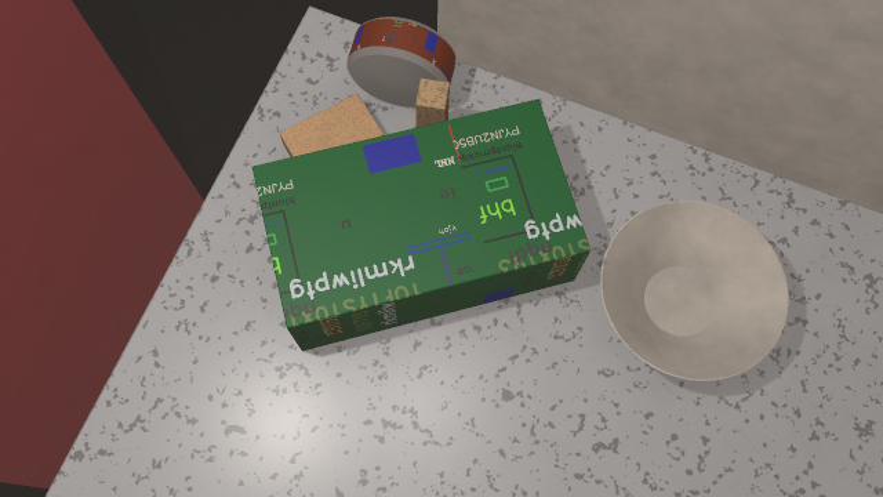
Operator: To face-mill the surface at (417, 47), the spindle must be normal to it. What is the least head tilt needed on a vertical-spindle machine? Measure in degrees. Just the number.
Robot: 21
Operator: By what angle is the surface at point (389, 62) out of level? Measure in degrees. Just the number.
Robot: 89
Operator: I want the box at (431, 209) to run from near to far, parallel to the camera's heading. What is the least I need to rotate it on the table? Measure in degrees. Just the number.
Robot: 73
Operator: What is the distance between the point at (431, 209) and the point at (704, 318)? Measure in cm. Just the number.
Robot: 23.4
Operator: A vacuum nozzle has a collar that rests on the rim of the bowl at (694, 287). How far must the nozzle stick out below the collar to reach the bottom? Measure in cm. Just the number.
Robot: 3.8
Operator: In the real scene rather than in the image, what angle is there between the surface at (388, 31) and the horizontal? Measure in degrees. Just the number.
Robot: 13
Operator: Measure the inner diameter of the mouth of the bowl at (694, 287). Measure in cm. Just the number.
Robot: 13.8
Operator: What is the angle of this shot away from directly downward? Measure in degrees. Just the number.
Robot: 19
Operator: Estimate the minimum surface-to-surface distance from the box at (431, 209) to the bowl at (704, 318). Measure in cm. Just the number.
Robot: 1.4
